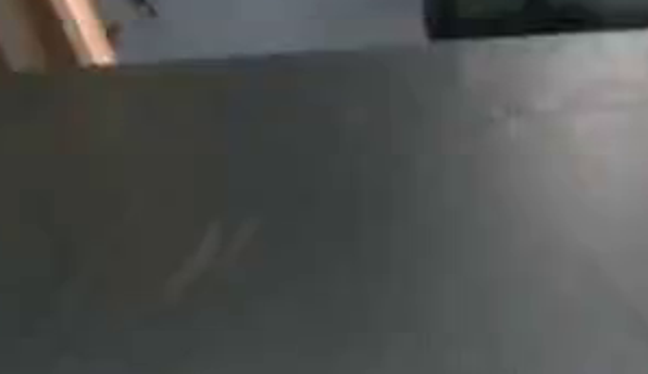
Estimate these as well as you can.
Prompt: How far from the camera would you say the point at (244, 322) is? No need to be exact. Reply in plain English.
Response: About 0.29 metres from the camera.

Prompt: How long would a straight line from the point at (488, 357) to the point at (214, 220) be? No need to be exact. Reply in plain English.
Response: I get 0.16 metres.

Prompt: What depth would a depth sensor at the camera report for the point at (540, 55)? No need to be exact. Reply in plain English.
Response: Looks like 0.45 metres.

Prompt: depth from camera for the point at (214, 220)
No need to be exact. Reply in plain English.
Response: 0.36 metres, roughly.

Prompt: Tell me the distance between the camera and the point at (98, 270). No need to be exact. Reply in plain English.
Response: I'd say 0.34 metres.

